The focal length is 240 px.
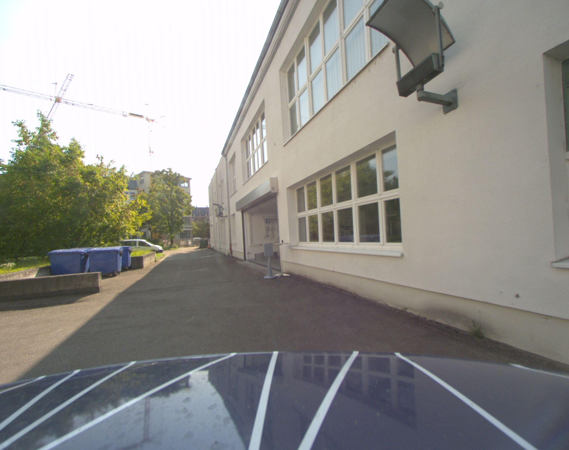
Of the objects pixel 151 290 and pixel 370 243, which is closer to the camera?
pixel 151 290

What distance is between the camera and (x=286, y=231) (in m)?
8.54

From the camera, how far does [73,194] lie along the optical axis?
1281 centimetres

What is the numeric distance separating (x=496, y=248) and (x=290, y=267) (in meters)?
6.24

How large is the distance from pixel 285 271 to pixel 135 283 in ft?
19.5

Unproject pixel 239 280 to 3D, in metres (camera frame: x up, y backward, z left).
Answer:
(-2.07, -8.63, 1.69)

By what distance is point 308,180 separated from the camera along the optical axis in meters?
6.98

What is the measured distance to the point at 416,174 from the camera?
3722mm

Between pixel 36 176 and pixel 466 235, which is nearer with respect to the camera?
pixel 466 235

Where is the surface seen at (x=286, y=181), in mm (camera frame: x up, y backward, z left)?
(1509, -8353, -57)

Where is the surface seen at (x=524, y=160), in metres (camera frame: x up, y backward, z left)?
(0.66, -2.59, -2.49)

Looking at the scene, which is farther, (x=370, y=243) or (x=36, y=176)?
(x=36, y=176)

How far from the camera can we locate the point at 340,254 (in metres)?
6.10

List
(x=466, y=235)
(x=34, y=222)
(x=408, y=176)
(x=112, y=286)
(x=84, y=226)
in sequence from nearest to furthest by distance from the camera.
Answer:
(x=466, y=235) → (x=408, y=176) → (x=112, y=286) → (x=34, y=222) → (x=84, y=226)

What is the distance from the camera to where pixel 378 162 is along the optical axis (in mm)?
4909

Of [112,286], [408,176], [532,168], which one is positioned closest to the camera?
[532,168]

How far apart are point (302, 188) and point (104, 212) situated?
13386 mm

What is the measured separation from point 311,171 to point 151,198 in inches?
2011

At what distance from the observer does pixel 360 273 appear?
495 centimetres

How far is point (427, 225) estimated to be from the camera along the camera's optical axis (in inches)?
141

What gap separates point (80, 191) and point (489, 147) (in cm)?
1698

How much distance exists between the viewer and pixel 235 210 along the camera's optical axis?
1713cm

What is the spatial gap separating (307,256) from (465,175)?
466cm
